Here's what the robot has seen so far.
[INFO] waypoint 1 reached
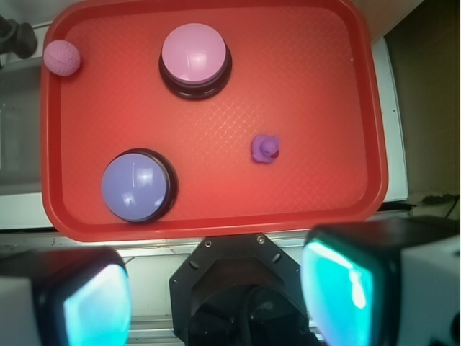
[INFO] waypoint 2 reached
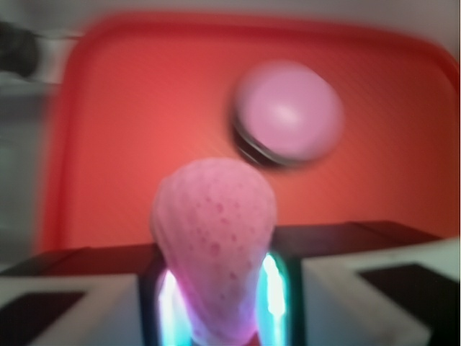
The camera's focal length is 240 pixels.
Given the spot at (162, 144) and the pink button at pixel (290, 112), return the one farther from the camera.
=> The spot at (162, 144).
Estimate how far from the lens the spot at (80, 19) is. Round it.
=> 0.20 m.
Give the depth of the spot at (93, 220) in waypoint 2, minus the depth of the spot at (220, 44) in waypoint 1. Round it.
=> -0.07 m.
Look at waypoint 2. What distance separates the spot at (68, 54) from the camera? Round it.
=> 0.19 m.
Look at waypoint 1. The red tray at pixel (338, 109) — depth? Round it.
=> 0.29 m.
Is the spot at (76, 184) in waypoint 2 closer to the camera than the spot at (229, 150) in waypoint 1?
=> Yes.
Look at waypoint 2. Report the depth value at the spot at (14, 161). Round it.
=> 0.19 m.
